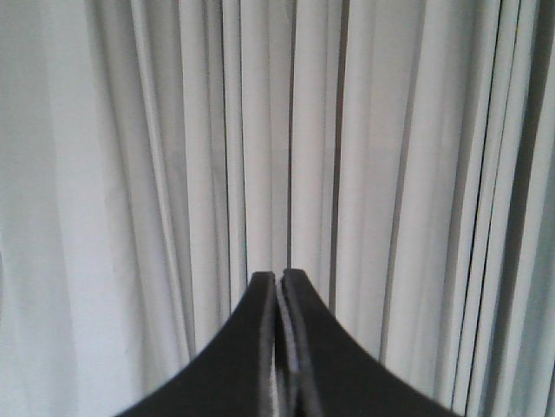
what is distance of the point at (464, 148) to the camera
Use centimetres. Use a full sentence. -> The camera sees the point at (464, 148) at a depth of 97.2cm.
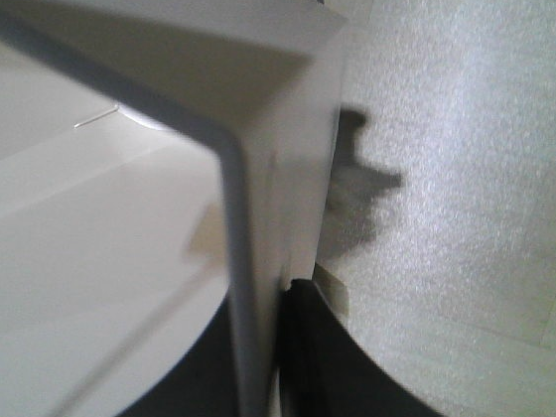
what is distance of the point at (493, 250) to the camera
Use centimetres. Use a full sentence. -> The camera sees the point at (493, 250) at a depth of 70.3cm.
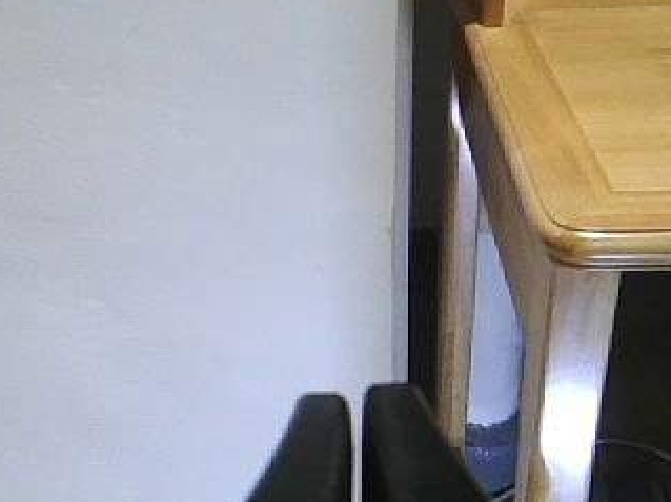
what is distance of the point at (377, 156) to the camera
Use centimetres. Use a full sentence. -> The camera sees the point at (377, 156) at a depth of 83.4cm.
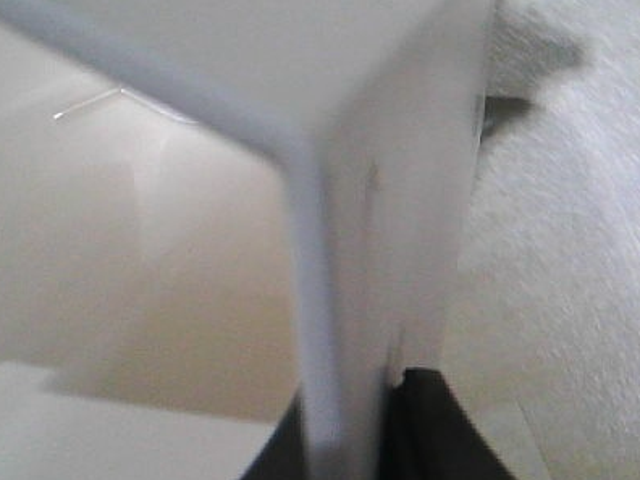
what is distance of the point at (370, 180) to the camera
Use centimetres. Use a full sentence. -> The camera sees the point at (370, 180) at a depth of 7.4cm.
